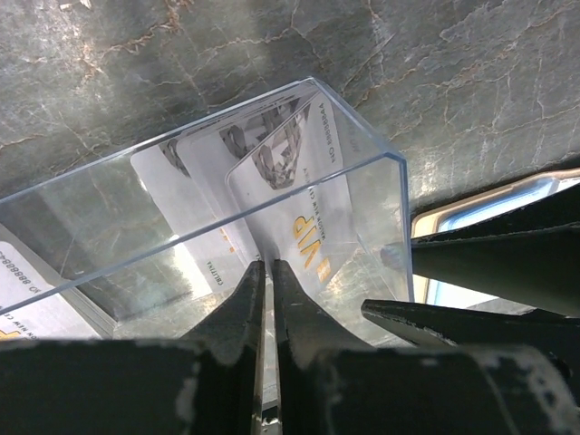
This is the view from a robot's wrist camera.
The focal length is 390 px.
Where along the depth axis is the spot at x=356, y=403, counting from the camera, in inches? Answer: Looks like 1.2 in.
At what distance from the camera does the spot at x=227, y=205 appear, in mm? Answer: 159 mm, roughly.
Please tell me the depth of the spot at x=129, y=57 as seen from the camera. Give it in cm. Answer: It's 12.7 cm away.
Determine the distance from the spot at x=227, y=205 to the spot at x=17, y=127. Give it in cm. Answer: 7.8 cm
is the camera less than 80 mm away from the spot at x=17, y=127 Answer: no
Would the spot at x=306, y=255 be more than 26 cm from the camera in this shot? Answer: no
